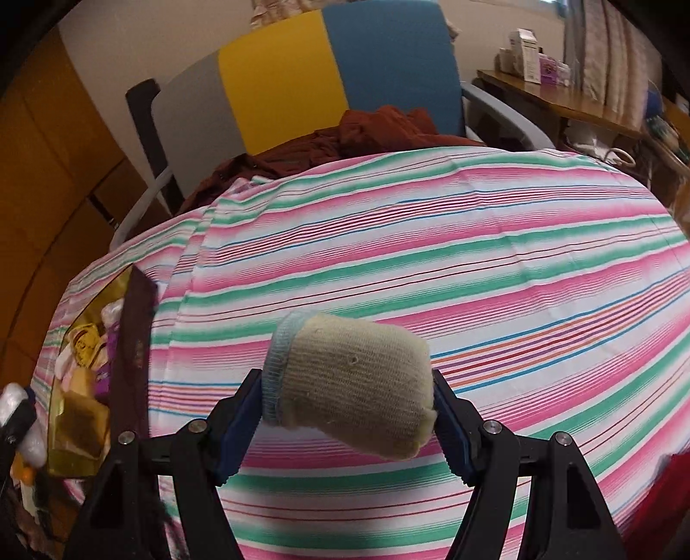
The image puts point (x=370, y=326) at a depth of 0.11 m.
The depth of point (x=511, y=246) is 0.22 m.
Measured from the camera, point (x=464, y=468) is 0.06 m away.
